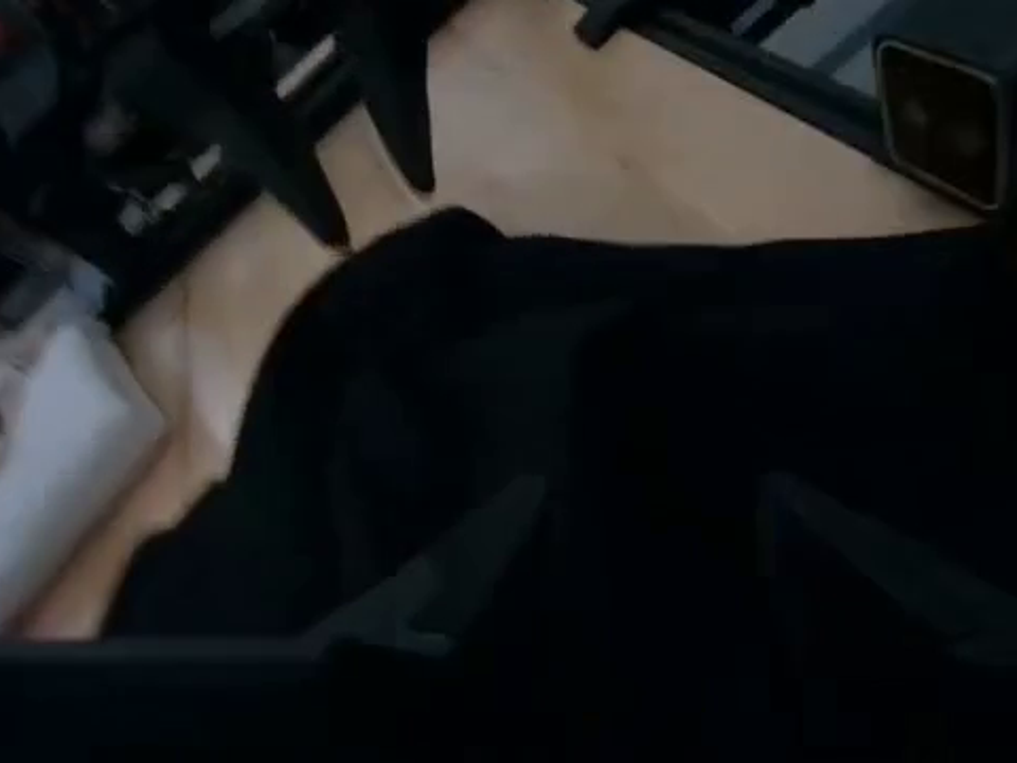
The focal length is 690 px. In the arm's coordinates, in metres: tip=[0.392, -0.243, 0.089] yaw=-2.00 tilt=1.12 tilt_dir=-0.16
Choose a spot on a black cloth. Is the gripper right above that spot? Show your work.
Black cloth: at (861, 533)
Spot straight below the gripper: (809, 656)
Error right in the image ≈ 0.029 m
Error up in the image ≈ -0.016 m, ignoring height (the point only appears above the landing spot because of the viewpoint)
Image right, in the arm's axes = (cos(yaw), sin(yaw)) = (cos(-2.00), sin(-2.00)) = (-0.416, -0.909)
Image up, in the arm's axes = (-sin(yaw), cos(yaw)) = (0.909, -0.416)
Move = error right * image right + error up * image up = 0.029 * (-0.416, -0.909) + (-0.016) * (0.909, -0.416) = (-0.027, -0.020) m
Target = tip + move = (0.392, -0.243) + (-0.027, -0.020) = (0.365, -0.263) m
Distance to move = sqrt((-0.027)^2 + (-0.020)^2) = 0.034 m
Lined up (within 0.02 m)? 0.034 >= 0.02, so no
